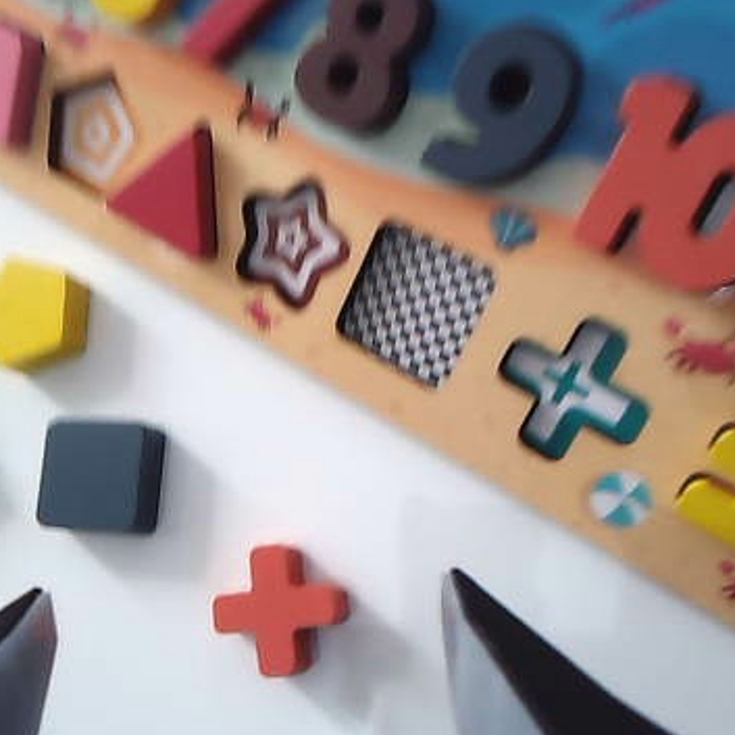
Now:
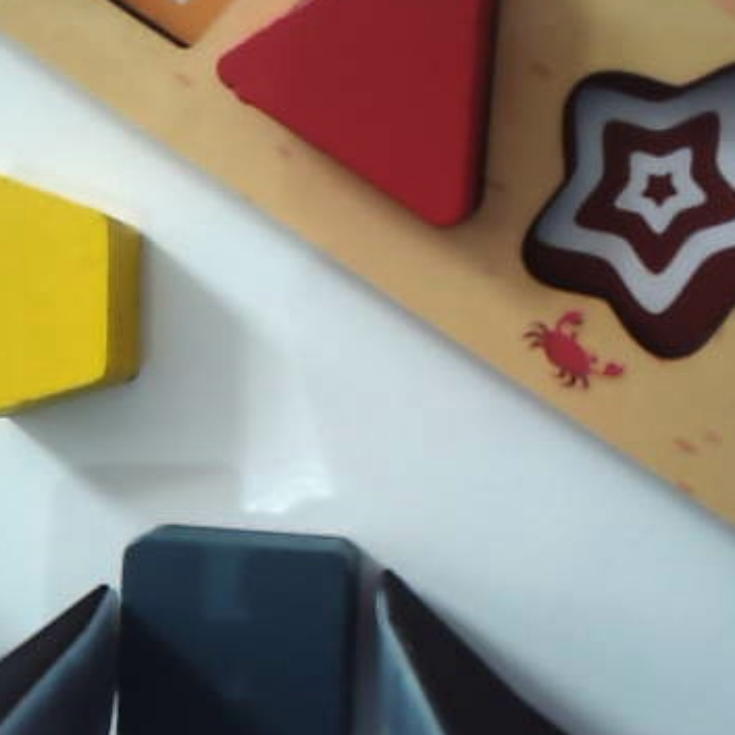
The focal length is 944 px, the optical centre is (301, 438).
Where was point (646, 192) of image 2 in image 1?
[286, 240]
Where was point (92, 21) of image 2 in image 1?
[66, 191]
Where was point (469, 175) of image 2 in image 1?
[204, 235]
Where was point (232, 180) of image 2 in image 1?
[122, 252]
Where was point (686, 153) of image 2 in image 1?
[298, 222]
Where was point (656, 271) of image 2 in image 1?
[296, 274]
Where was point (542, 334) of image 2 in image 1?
[249, 305]
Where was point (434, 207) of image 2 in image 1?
[192, 250]
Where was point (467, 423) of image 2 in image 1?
[226, 355]
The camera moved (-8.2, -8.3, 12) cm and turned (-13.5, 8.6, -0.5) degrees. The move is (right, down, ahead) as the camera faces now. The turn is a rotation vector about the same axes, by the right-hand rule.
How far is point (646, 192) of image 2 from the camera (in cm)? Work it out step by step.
In image 1: (286, 240)
Lens distortion: small
With the camera's turn undone = (286, 240) rotated by (13.5, -8.6, 0.5) degrees = (138, -15)
Disparity in x = 138 - 646 = -508 px
Pixels from centre = 138 - 301 = -163 px
Depth = (focal length * move right - pixels from centre * move ahead) / disparity = (944 * (-8.2) - (-163) * 12) / (-508) = (-7740.8 - (-1956)) / (-508) = -5784.8 / (-508) = 11.4 cm
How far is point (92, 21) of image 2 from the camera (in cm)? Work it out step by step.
In image 1: (66, 191)
Lens distortion: small
With the camera's turn undone = (66, 191) rotated by (13.5, -8.6, 0.5) degrees = (-121, -93)
Disparity in x = -121 - 92 = -213 px
Pixels from centre = -121 - 301 = -422 px
Depth = (focal length * move right - pixels from centre * move ahead) / disparity = (944 * (-8.2) - (-422) * 12) / (-213) = (-7740.8 - (-5064)) / (-213) = -2676.8 / (-213) = 12.6 cm
